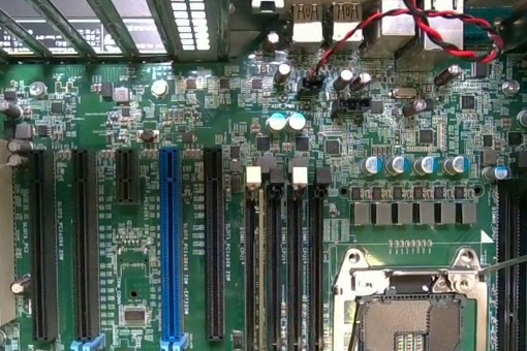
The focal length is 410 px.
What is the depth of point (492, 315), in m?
0.200
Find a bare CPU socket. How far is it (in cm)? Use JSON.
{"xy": [413, 349], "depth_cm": 19.9}
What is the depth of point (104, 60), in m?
0.194
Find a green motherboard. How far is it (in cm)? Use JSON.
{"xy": [133, 117], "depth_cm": 19.6}
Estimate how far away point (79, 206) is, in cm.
19.5
